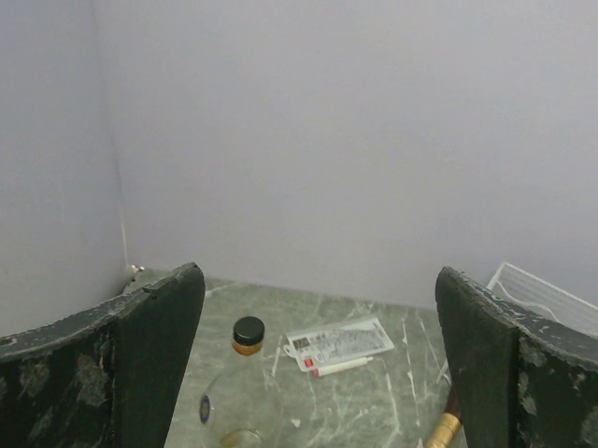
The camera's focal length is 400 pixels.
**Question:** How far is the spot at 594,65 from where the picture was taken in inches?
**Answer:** 21.1 inches.

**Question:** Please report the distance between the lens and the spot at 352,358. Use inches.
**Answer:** 25.9 inches.

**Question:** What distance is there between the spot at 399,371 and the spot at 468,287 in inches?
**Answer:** 23.4 inches.

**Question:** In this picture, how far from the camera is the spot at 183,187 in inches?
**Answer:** 28.0 inches.

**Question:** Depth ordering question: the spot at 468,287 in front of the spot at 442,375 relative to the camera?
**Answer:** Yes.

